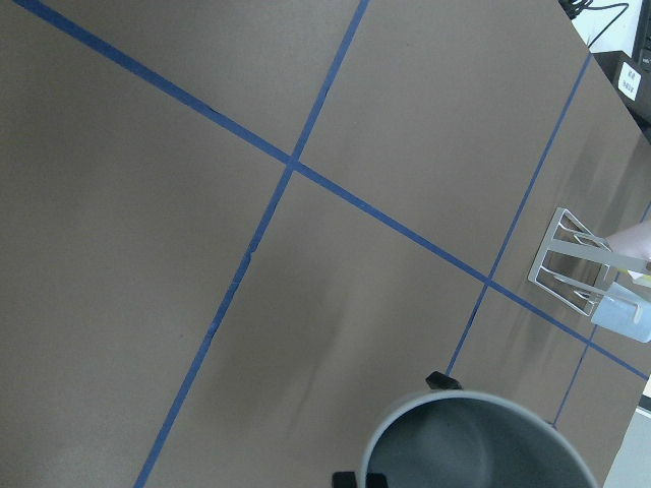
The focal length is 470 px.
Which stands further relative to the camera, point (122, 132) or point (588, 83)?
point (588, 83)

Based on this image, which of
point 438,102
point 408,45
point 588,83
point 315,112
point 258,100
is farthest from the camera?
point 588,83

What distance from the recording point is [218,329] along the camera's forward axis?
480mm

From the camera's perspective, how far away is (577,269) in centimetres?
86.8

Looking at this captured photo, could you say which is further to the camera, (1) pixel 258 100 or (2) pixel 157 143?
(1) pixel 258 100

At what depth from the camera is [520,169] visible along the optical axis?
2.313 feet

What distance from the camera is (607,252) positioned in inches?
27.63

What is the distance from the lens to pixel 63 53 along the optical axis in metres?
0.356

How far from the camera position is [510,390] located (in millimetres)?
826

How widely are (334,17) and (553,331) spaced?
27.09 inches

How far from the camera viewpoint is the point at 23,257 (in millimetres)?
371

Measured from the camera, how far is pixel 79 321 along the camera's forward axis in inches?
15.91

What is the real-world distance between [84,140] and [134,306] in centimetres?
14.9

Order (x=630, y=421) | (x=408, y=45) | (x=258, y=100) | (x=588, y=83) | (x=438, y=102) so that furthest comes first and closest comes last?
(x=630, y=421) > (x=588, y=83) > (x=438, y=102) > (x=408, y=45) > (x=258, y=100)

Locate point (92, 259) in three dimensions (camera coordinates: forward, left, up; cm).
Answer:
(39.9, 19.8, -1.1)

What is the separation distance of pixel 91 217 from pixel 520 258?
2.049ft

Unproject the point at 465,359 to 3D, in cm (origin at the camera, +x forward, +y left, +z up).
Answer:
(73.2, -21.5, -17.4)

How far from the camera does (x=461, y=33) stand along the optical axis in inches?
22.76

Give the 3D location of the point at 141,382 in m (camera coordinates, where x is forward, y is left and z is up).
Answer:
(0.447, 0.174, -0.129)

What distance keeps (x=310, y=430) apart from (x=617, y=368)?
0.838 metres

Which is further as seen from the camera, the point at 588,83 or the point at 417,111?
the point at 588,83

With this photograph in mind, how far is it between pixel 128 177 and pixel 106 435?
9.46 inches

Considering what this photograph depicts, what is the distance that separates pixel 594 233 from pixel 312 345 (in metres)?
0.622
